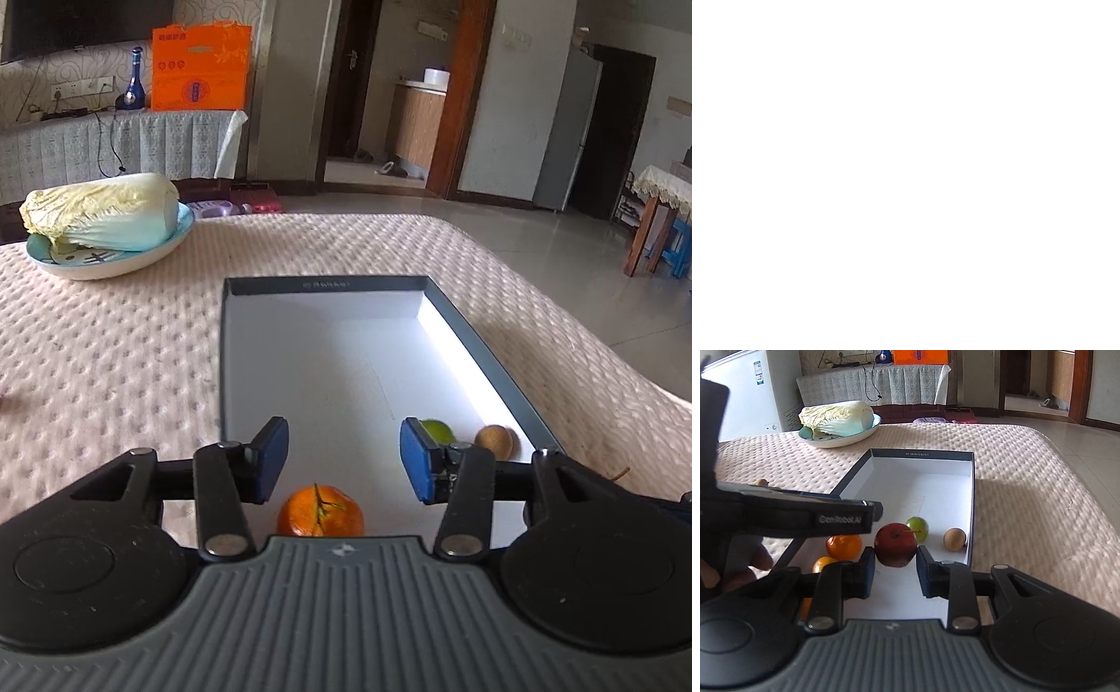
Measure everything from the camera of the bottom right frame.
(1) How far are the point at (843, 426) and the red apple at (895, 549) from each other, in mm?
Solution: It's about 441 mm.
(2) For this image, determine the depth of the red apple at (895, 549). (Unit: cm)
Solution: The camera is 13.7 cm from the red apple at (895, 549).
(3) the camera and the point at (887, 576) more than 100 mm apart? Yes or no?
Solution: yes
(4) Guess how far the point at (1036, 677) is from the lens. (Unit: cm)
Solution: That's 3.9 cm.
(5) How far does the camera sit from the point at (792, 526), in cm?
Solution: The point at (792, 526) sits about 11.4 cm away.
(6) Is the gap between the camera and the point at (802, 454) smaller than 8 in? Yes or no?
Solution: no
